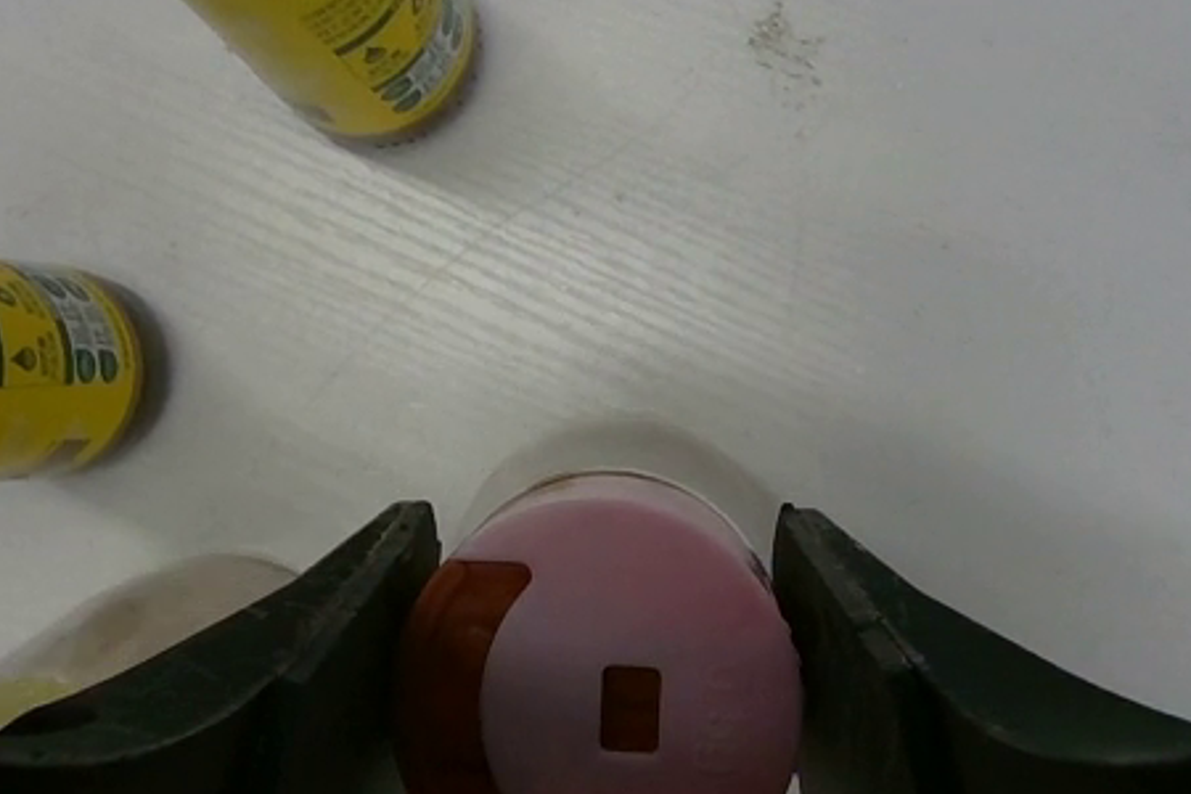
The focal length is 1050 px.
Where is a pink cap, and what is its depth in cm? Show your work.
Pixel: (596, 657)
Edges: (400, 694), (800, 694)
Size in the image = 800 - 400 = 400 px
Real size: about 4.4 cm
Distance from the camera = focal length * real size / size in the image = 1050 * 4.4 / 400 = 11.6 cm
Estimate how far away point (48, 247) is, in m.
0.23
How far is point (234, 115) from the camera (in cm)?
22.6
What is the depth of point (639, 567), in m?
0.11
